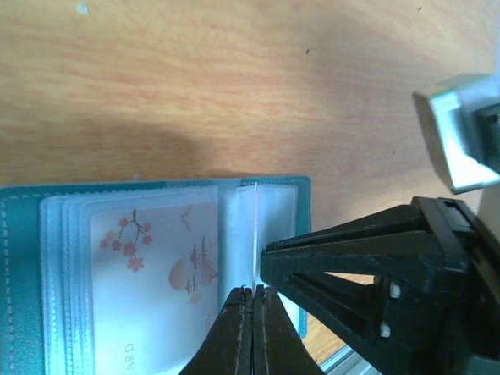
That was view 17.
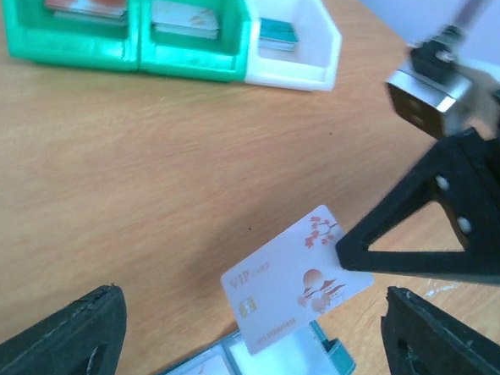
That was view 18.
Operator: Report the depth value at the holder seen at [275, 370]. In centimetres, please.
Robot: 23.0 cm
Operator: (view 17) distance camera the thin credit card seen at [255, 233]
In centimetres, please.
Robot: 16.2 cm
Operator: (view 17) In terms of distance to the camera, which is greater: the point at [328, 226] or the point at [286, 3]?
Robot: The point at [328, 226]
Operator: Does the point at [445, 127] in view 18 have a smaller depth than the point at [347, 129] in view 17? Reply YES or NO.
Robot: YES
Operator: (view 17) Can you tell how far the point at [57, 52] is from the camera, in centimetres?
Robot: 10.8 cm
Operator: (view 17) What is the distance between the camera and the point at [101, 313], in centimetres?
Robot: 11.0 cm
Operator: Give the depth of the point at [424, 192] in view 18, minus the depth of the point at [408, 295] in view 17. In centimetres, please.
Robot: 3.1 cm
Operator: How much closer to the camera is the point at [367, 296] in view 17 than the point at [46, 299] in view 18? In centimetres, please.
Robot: 6.4 cm
